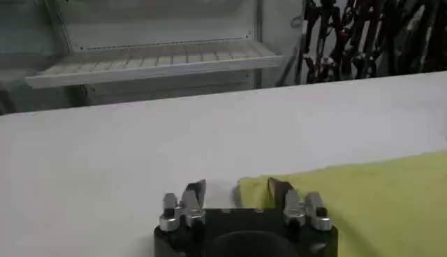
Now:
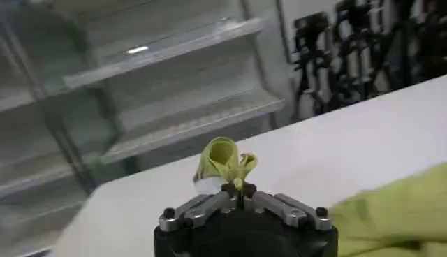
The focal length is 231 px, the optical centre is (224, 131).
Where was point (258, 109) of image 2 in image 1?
[250, 61]
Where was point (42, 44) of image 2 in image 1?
out of view
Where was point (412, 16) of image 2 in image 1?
out of view
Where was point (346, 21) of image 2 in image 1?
out of view
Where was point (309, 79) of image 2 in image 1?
[311, 41]
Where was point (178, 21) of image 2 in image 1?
out of view
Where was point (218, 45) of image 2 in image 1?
out of view
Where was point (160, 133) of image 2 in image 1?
[121, 63]
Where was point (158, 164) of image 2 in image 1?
[114, 102]
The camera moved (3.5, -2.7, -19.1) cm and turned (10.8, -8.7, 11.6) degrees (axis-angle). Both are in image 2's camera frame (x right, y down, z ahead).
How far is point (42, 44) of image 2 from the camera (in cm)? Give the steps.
In image 1: out of view, so can't triangulate
Depth by eye ~ 110.0 cm
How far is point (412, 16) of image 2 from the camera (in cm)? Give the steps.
In image 1: out of view, so can't triangulate
Depth by eye ~ 119.7 cm
